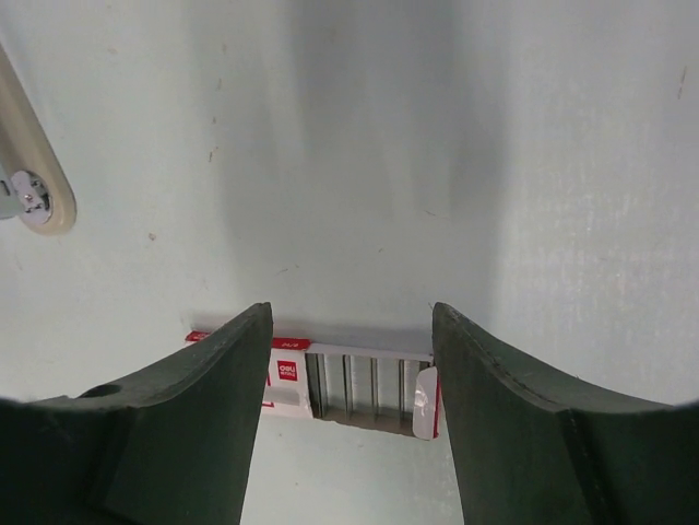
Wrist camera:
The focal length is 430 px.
checking depth order, point (613, 18) or point (375, 28) nearer the camera?
(A) point (613, 18) (B) point (375, 28)

(A) point (613, 18)

Camera distance of point (635, 70)?
(A) 23 cm (B) 13 cm

(B) 13 cm

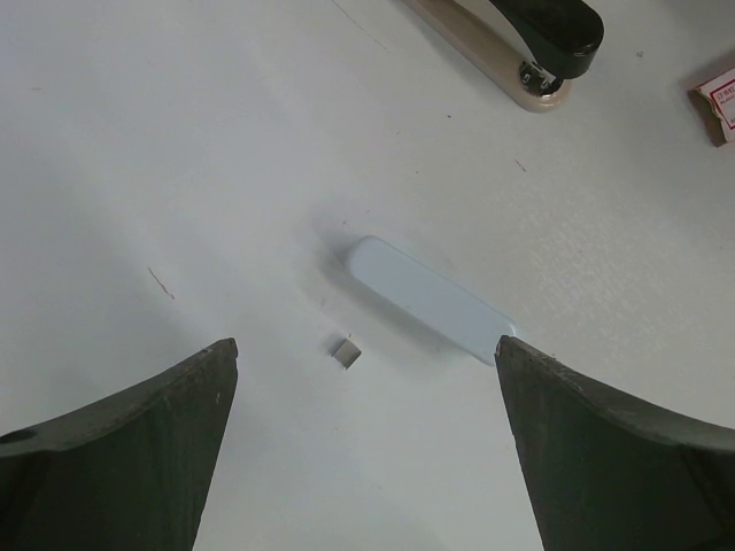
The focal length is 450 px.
Camera distance of point (175, 233)?
(A) 28 cm (B) 20 cm

(A) 28 cm

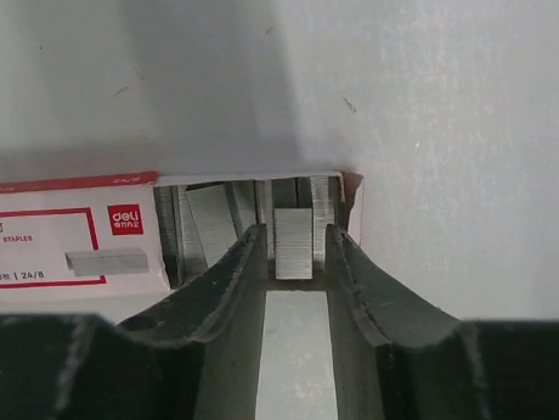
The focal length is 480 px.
Camera distance of point (204, 201)?
(A) 9 cm (B) 15 cm

(B) 15 cm

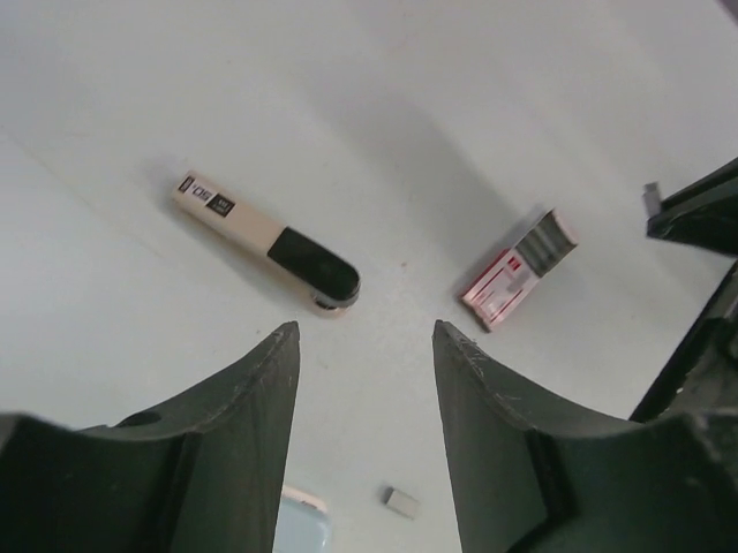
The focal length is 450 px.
Camera distance of point (141, 312)?
(A) 10 cm (B) 57 cm (C) 18 cm (D) 32 cm

(D) 32 cm

